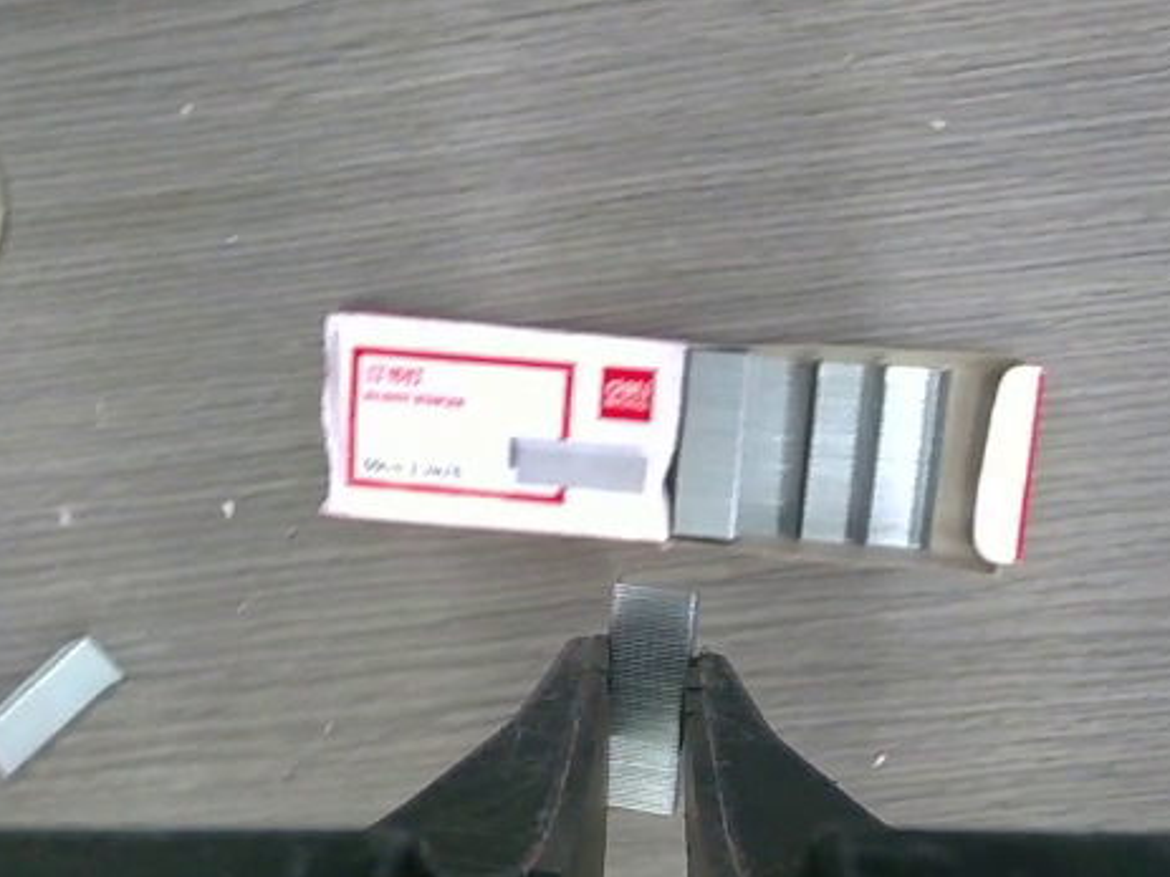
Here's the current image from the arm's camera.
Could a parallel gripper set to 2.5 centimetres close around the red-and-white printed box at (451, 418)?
Nope
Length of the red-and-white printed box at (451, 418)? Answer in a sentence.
It measures roughly 6.6 centimetres.
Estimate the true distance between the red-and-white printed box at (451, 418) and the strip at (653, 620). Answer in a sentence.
The distance is about 6.5 centimetres.
